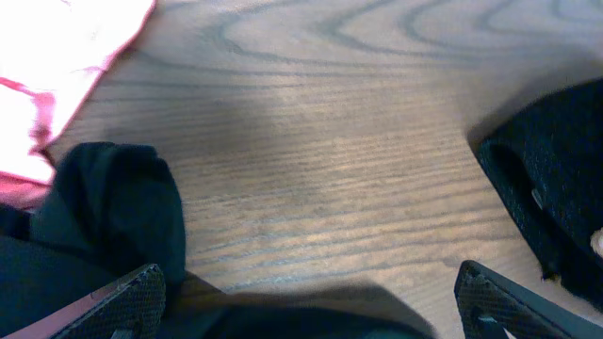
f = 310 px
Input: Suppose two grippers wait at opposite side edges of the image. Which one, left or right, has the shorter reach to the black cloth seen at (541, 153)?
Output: right
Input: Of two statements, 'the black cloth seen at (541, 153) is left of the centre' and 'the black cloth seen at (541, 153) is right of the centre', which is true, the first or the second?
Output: the second
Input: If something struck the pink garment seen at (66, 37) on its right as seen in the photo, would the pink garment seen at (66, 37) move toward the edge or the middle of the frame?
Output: the edge
